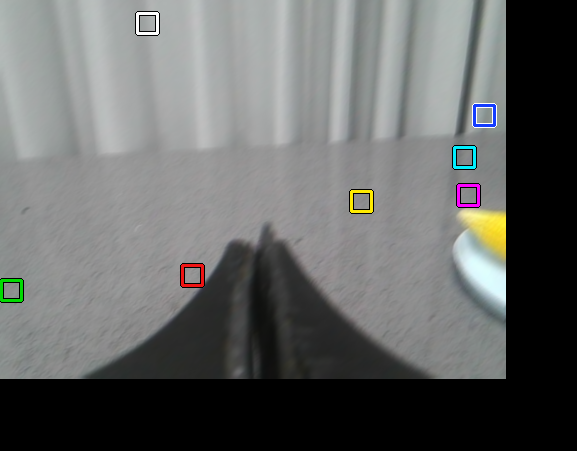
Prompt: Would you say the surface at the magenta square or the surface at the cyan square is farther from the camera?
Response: surface at the cyan square

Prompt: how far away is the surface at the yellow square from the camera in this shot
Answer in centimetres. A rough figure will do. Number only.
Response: 57

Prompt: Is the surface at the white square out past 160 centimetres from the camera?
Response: No.

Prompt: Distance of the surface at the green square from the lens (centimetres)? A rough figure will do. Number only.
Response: 42

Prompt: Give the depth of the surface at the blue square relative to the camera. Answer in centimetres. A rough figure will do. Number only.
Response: 83

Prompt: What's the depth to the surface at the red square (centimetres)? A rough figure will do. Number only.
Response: 43

